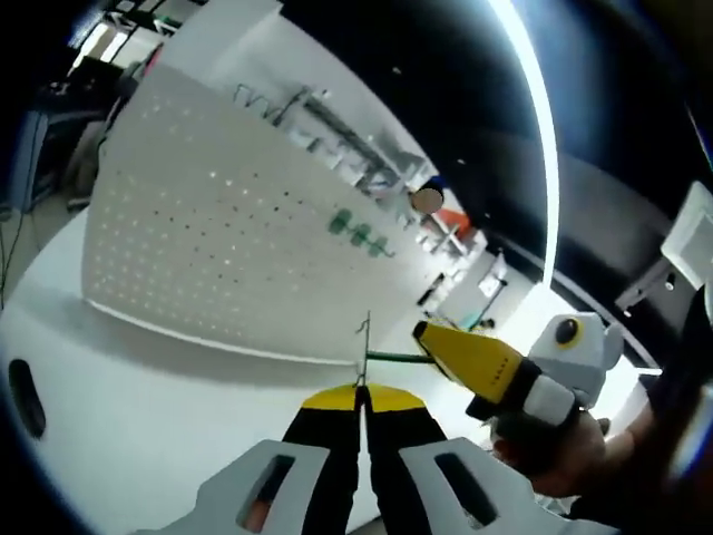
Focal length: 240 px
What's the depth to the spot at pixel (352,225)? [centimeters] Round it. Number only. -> 39
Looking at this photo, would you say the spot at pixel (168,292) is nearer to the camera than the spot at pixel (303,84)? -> yep
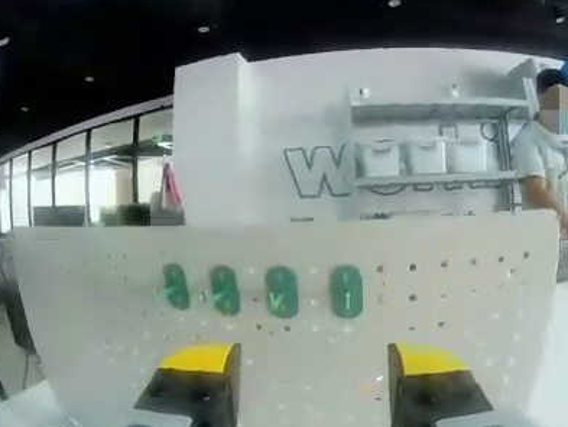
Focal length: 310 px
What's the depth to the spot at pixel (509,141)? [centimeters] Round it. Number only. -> 220
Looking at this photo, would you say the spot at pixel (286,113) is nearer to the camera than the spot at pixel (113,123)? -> yep
